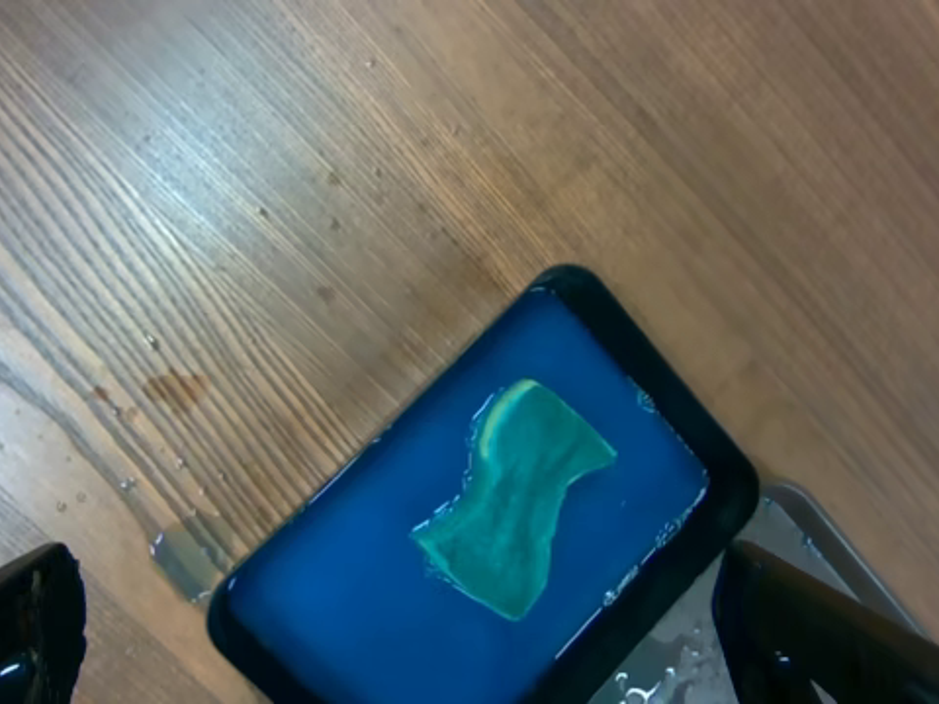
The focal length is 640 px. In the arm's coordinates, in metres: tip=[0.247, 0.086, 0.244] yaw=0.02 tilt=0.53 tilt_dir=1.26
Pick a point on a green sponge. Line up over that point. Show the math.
Green sponge: pixel (488, 534)
Going straight down, the gripper lands at: (308, 434)
Offset right in the picture ~ 0.098 m
Offset up in the picture ~ -0.054 m
Picture right, in the arm's axes = (cos(yaw), sin(yaw)) = (cos(0.02), sin(0.02)) = (1.000, 0.020)
Picture up, in the arm's axes = (-sin(yaw), cos(yaw)) = (-0.020, 1.000)
Move = offset right * picture right + offset up * picture up = 0.098 * (1.000, 0.020) + (-0.054) * (-0.020, 1.000) = (0.099, -0.052) m
Target = tip + move = (0.247, 0.086) + (0.099, -0.052) = (0.346, 0.034) m
Distance to move = sqrt(0.099**2 + (-0.052)**2) = 0.112 m
Already lined up (within 0.02 m)? 0.112 >= 0.02, so no
